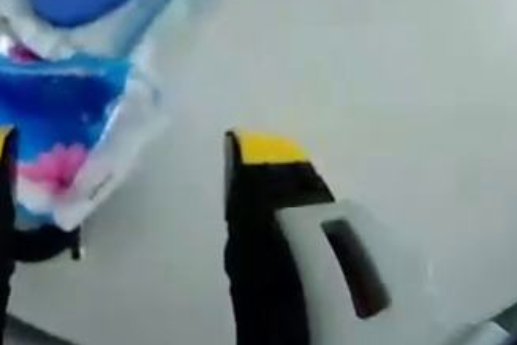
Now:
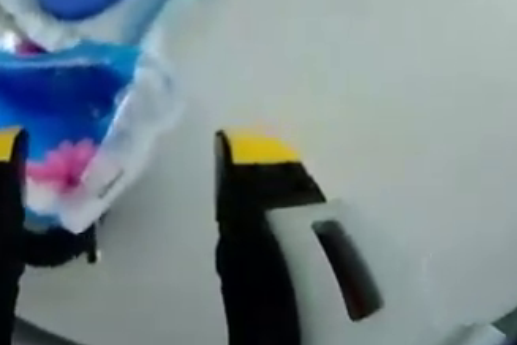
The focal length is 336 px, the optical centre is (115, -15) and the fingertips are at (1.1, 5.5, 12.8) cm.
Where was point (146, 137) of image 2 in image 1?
[134, 145]
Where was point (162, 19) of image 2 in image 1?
[152, 33]
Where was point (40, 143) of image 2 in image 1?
[32, 145]
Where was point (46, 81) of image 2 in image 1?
[43, 88]
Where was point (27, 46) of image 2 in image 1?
[21, 51]
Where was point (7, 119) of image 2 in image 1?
[1, 120]
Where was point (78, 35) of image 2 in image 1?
[72, 44]
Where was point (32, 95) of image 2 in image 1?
[28, 100]
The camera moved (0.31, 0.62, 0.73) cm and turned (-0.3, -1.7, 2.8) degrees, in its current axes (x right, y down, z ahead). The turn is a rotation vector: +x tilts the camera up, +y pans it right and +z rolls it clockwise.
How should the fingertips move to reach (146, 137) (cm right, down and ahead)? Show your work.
In image 1: (134, 145)
Lens distortion: too large to triangulate
Depth by eye ≈ 11.6 cm
Right of the camera ≈ 1.1 cm
Down from the camera ≈ 5.7 cm
Offset = (right, down, depth) − fingertips = (1.1, 5.7, 11.6) − (1.1, 5.5, 12.8) = (0.0, 0.2, -1.2) cm
Is that point where the fingertips would close? yes
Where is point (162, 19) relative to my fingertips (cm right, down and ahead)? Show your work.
In image 1: (152, 33)
Lens distortion: small
Without the rotation = (152, 33) rotated by (0.3, 1.7, -2.8) degrees = (164, 29)
Disparity in y = 29 − 19 = 10 px
Pixels from centre = 29 − (-15) = 44 px
Depth = (focal length × move down − pixels from centre × move ahead) / disparity = (336 × 0.62 − 44 × 0.73) / 10 = (208.32 − 32.12) / 10 = 176.2 / 10 = 17.6 cm
Right of the camera = (x − centre x) × depth / focal length = (162 − 115) × 17.6 / 336 = 2.5 cm
Down from the camera = (y − centre y) × depth / focal length = (19 − (-15)) × 17.6 / 336 = 1.8 cm
Offset = (right, down, depth) − fingertips = (2.5, 1.8, 17.6) − (1.1, 5.5, 12.8) = (1.4, -3.7, 4.8) cm
Is that point where the fingertips would close? no
